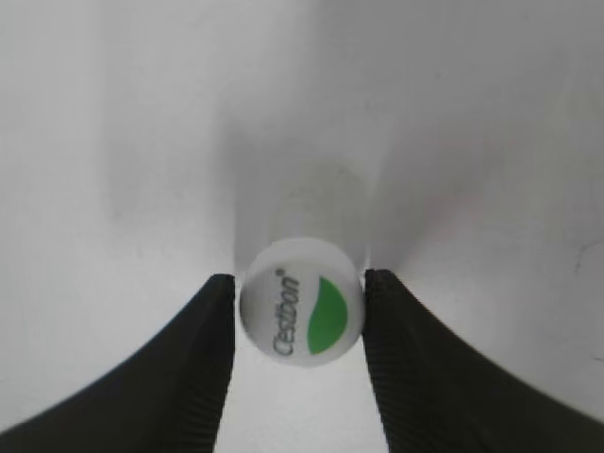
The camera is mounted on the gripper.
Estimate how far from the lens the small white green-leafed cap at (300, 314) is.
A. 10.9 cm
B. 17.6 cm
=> A
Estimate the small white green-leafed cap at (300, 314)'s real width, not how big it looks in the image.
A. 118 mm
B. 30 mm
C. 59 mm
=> B
